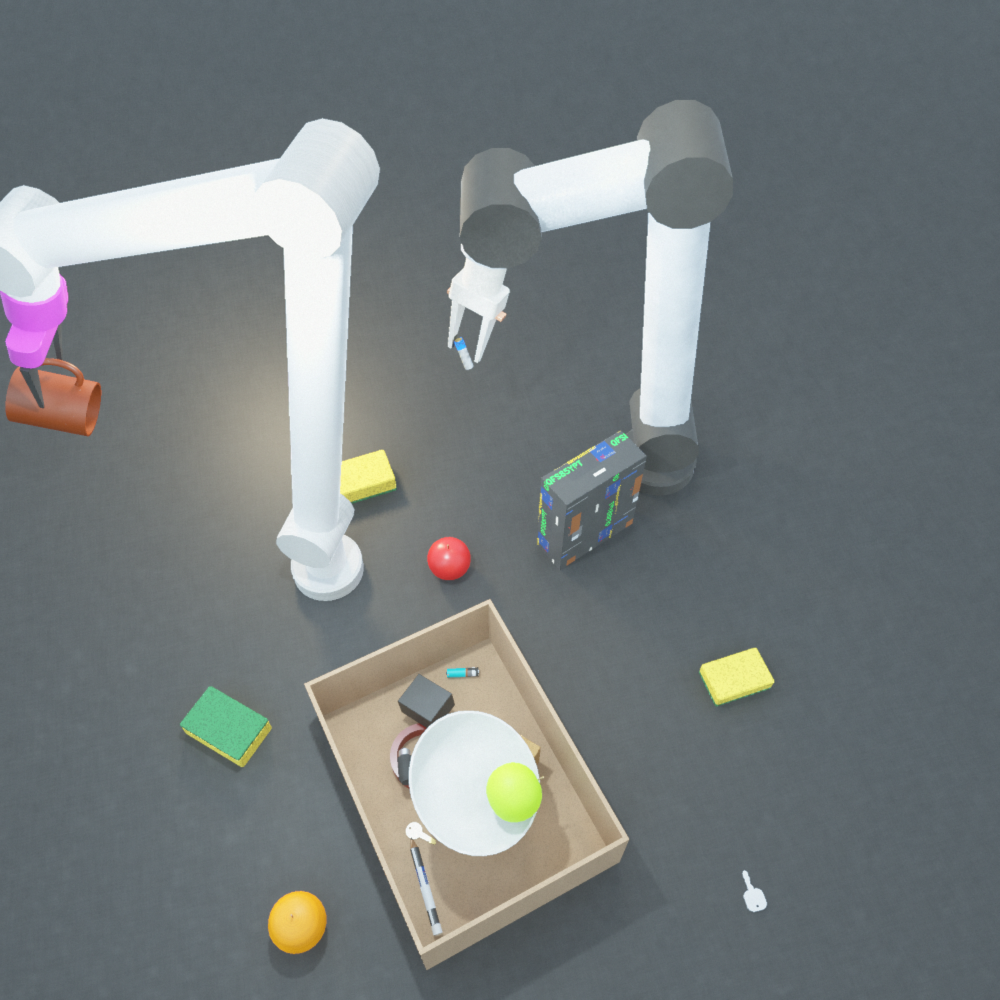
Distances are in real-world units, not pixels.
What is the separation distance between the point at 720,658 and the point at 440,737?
48.6 centimetres

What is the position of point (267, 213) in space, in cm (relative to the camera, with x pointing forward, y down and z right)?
(89.6, -27.3, -22.1)

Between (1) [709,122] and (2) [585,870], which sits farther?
(2) [585,870]

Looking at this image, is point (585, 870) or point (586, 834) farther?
point (586, 834)

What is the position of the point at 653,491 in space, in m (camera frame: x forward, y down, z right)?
(1.673, -0.015, 0.273)

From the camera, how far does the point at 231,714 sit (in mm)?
1416

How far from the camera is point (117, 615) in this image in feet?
5.083

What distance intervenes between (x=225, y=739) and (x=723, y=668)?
2.508ft

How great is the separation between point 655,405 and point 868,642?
20.30 inches

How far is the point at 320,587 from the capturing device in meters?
1.540

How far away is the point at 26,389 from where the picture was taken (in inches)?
54.00

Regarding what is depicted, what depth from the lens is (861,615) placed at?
5.091 ft

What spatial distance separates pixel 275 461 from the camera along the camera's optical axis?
1729mm

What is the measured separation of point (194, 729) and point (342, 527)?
0.371 meters

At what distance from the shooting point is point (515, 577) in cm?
159.1

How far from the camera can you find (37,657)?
150.7 cm

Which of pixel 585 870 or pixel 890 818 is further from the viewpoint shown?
pixel 890 818

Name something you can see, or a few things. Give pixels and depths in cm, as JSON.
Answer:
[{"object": "mug", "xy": [57, 401], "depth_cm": 138.0}, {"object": "box", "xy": [425, 701], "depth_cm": 139.4}]
